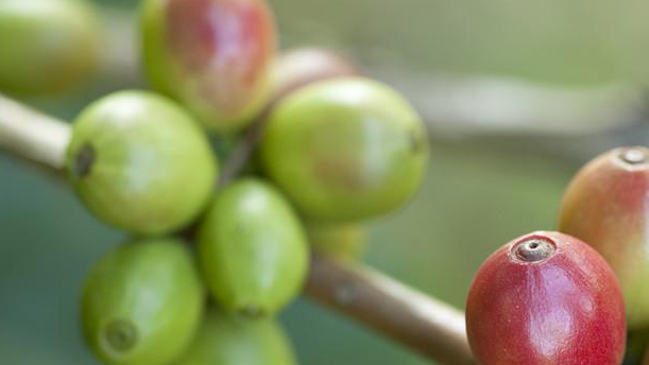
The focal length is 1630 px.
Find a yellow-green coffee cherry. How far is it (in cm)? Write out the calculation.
Pixel: (345, 149)
Opposite edges: (262, 142), (428, 155)
Size in pixels = √((428 − 262)² + (155 − 142)²) = 167 px
Physical size ≈ 1.6 cm
Depth = focal length × physical size ÷ size in pixels = 1630 × 1.6 ÷ 167 = 15.6 cm
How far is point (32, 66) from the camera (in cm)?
19.0
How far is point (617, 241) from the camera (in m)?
0.141
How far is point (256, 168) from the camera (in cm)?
16.8
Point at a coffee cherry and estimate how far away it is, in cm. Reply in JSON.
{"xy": [638, 228], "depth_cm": 14.0}
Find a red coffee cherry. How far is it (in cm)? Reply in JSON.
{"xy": [545, 320], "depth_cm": 12.8}
